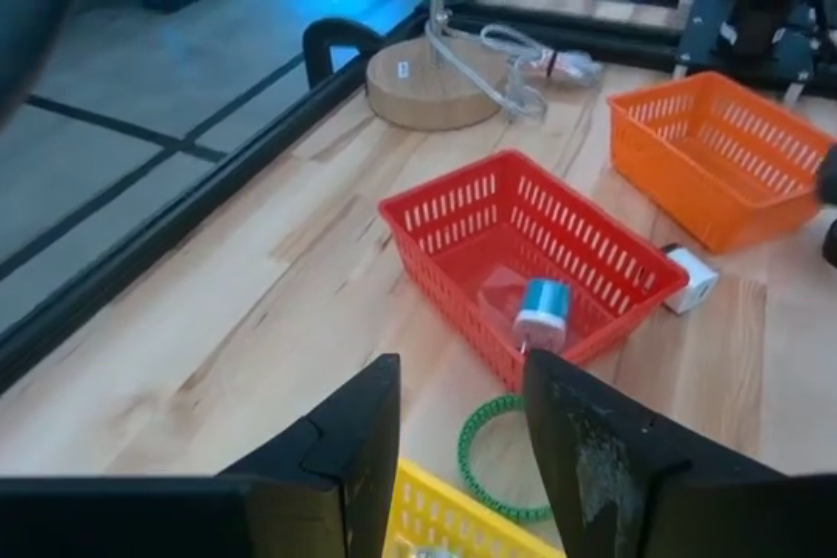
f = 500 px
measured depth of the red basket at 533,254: 35.7 cm
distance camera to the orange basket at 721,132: 42.0 cm
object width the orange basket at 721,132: 16.2 cm
